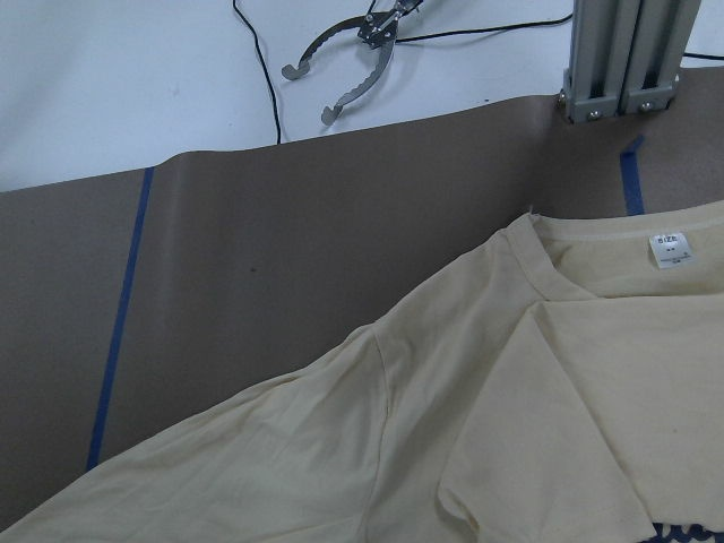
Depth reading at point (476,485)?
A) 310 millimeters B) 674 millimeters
A) 310 millimeters

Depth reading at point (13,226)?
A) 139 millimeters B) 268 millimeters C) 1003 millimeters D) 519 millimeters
D) 519 millimeters

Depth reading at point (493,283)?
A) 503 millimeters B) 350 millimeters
B) 350 millimeters

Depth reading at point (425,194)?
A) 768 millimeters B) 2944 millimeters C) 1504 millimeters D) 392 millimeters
D) 392 millimeters

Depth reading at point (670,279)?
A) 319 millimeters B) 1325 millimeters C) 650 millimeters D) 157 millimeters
A) 319 millimeters

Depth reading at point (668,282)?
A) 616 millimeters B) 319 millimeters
B) 319 millimeters

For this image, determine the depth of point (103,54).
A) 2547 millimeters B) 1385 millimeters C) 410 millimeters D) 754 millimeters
D) 754 millimeters

